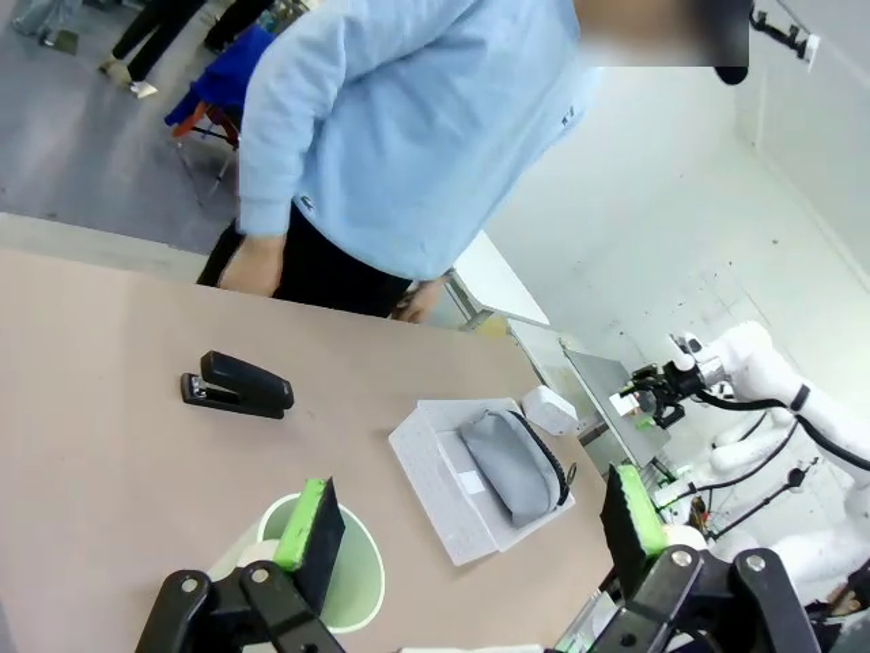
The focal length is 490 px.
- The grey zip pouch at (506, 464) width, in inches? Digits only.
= 4.1
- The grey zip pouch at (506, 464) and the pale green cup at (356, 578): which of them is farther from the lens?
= grey zip pouch
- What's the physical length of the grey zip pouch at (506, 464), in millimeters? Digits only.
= 189
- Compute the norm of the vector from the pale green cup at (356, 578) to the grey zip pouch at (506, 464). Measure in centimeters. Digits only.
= 48.1
